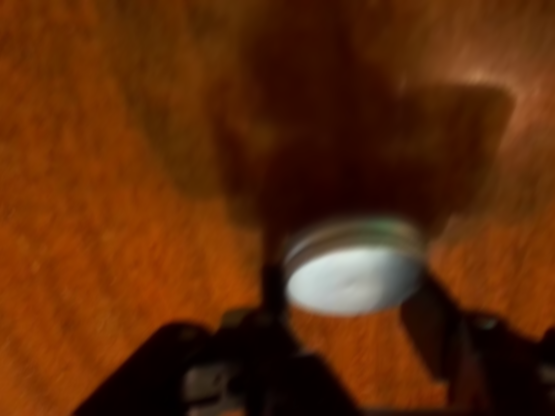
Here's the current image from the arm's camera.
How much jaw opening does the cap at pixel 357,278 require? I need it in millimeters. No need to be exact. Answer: roughly 40 mm
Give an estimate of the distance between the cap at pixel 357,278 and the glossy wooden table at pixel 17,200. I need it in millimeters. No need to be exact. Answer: Somewhere around 114 mm.
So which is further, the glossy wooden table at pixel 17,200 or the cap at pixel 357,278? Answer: That's the glossy wooden table.
